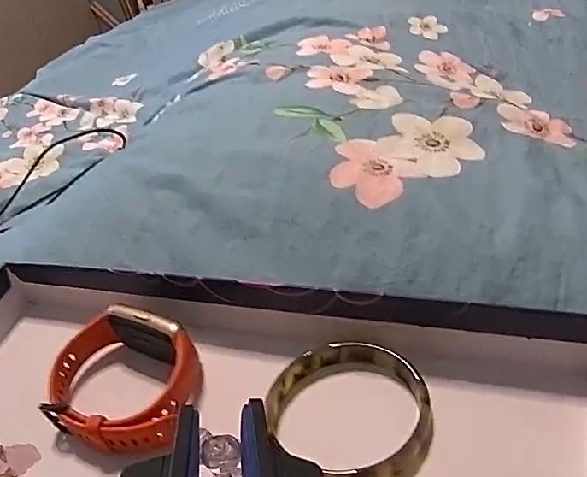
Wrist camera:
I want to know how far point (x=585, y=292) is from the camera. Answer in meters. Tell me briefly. The camera is 0.311 meters from point (x=585, y=292).
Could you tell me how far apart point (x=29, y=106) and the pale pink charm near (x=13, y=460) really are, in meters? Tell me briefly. I get 0.950 meters.
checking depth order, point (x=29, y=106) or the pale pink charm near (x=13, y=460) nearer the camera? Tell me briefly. The pale pink charm near (x=13, y=460) is the nearer one.
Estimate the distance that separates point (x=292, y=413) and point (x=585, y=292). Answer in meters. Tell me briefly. roughly 0.232 meters
